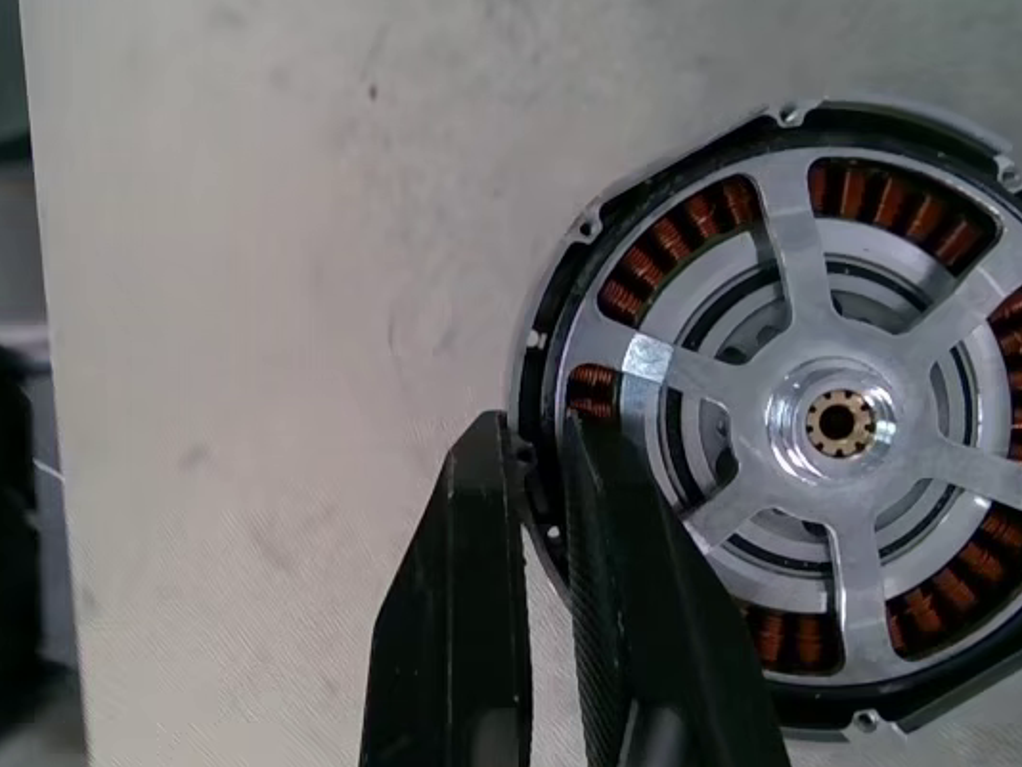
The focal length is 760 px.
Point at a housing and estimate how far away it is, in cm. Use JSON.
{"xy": [563, 278], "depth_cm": 9.7}
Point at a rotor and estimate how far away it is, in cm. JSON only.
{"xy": [837, 421], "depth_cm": 9.0}
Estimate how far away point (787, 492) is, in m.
0.091
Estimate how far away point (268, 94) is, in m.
0.206
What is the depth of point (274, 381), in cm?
19.6
